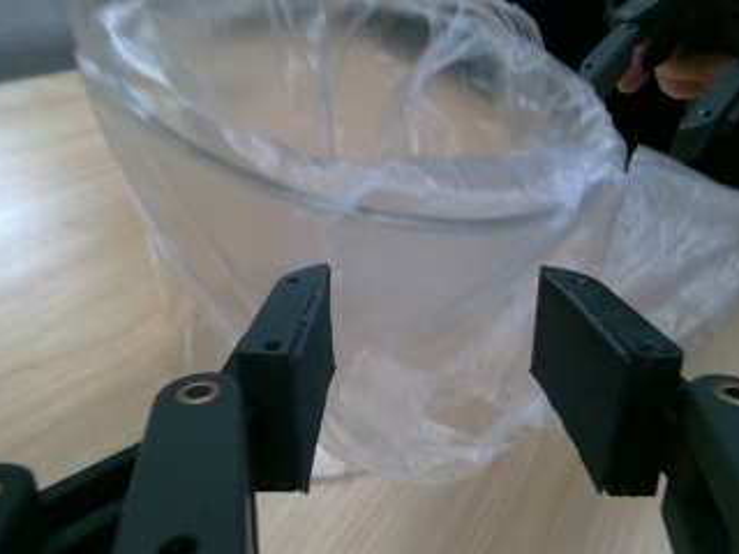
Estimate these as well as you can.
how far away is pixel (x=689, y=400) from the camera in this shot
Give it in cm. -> 6.5
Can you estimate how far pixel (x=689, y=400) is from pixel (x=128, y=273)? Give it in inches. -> 11.2
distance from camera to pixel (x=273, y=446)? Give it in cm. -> 7.6
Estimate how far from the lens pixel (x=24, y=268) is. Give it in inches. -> 10.8
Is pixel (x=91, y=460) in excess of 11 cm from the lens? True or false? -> True
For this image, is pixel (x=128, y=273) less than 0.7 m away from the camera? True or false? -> True
